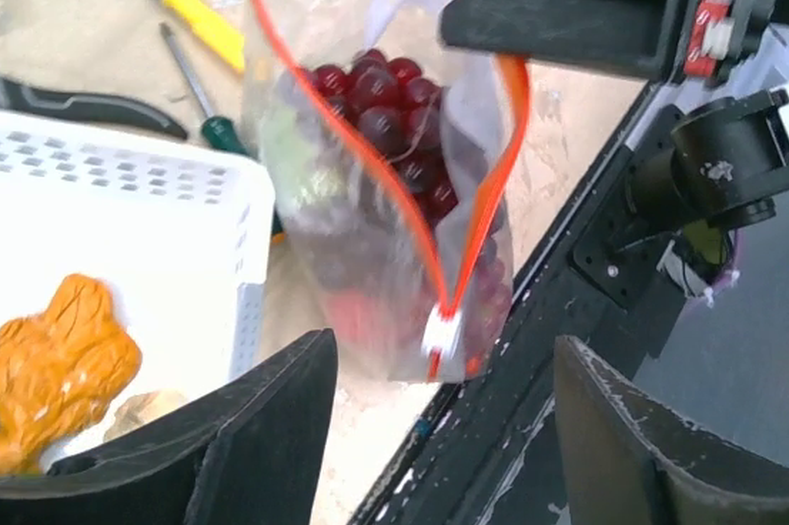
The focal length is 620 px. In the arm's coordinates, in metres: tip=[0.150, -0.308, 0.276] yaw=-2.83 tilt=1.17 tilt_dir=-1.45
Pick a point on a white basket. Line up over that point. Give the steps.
White basket: pixel (14, 200)
Where the gripper would land: (291, 392)
Error right in the picture ≈ -0.159 m
Error up in the picture ≈ 0.100 m
Picture right, in the arm's axes = (cos(yaw), sin(yaw)) = (cos(-2.83), sin(-2.83)) = (-0.952, -0.307)
Picture up, in the arm's axes = (-sin(yaw), cos(yaw)) = (0.307, -0.952)
Move = error right × picture right + error up × picture up = -0.159 × (-0.952, -0.307) + 0.100 × (0.307, -0.952) = (0.182, -0.046) m
Target = tip + move = (0.150, -0.308) + (0.182, -0.046) = (0.332, -0.354) m
Length of the move = √(0.182² + (-0.046)²) = 0.188 m
Already lined up (within 0.02 m)? 0.188 ≥ 0.02, so no
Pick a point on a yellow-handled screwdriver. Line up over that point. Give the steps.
Yellow-handled screwdriver: pixel (211, 29)
Where the gripper would land: (291, 392)
Error right in the picture ≈ -0.072 m
Error up in the picture ≈ 0.227 m
Picture right, in the arm's axes = (cos(yaw), sin(yaw)) = (cos(-2.83), sin(-2.83)) = (-0.952, -0.307)
Picture up, in the arm's axes = (-sin(yaw), cos(yaw)) = (0.307, -0.952)
Move = error right × picture right + error up × picture up = -0.072 × (-0.952, -0.307) + 0.227 × (0.307, -0.952) = (0.138, -0.194) m
Target = tip + move = (0.150, -0.308) + (0.138, -0.194) = (0.288, -0.502) m
Length of the move = √(0.138² + (-0.194)²) = 0.238 m
Already lined up (within 0.02 m)? 0.238 ≥ 0.02, so no
